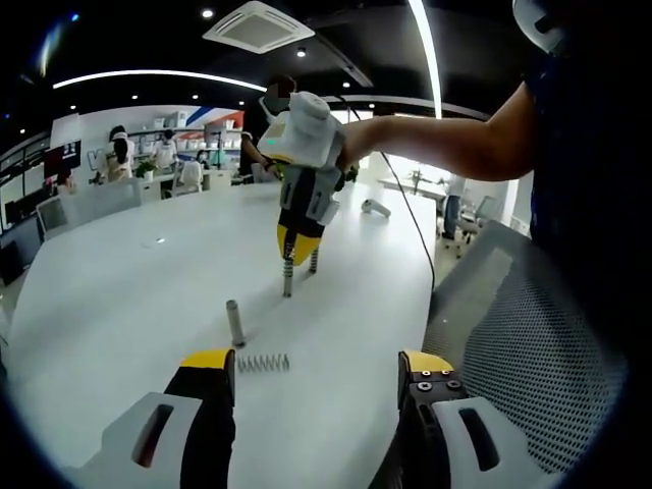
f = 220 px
Would you say pixel (224, 157) sits under 77 inches away from the camera?
A. No
B. Yes
Answer:
A
how far between pixel (199, 331) and pixel (306, 67)
A. 189.9 inches
B. 295.6 inches
C. 78.4 inches
D. 122.0 inches
Answer:
A
How far does the camera sit from the loose spring at (263, 361)?
A. 11.3 inches
B. 7.8 inches
Answer:
B
quick q: the bare pin at (235, 322) under 10 inches from the cam?
A. Yes
B. No
Answer:
A
